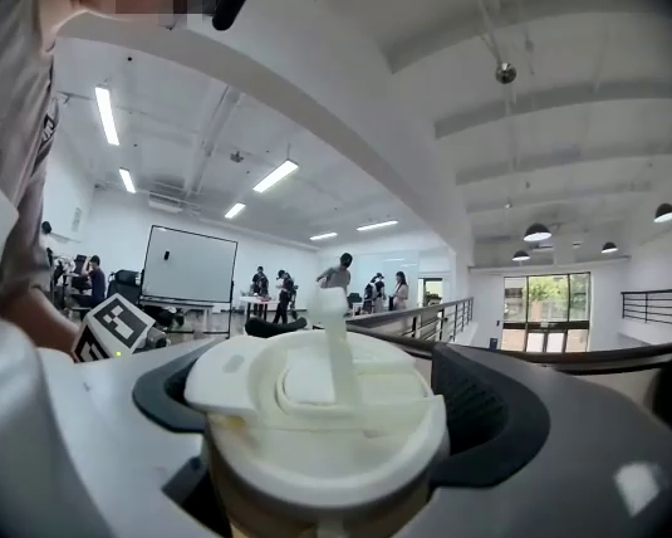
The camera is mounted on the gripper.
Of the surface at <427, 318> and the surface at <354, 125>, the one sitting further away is the surface at <427, 318>.
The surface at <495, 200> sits 3.98 meters from the camera.
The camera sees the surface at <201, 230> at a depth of 4.91 meters.
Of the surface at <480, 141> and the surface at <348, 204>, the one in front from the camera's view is the surface at <480, 141>.
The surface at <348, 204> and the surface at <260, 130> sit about 3.31 meters from each other.
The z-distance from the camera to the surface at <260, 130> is 2.59 meters.
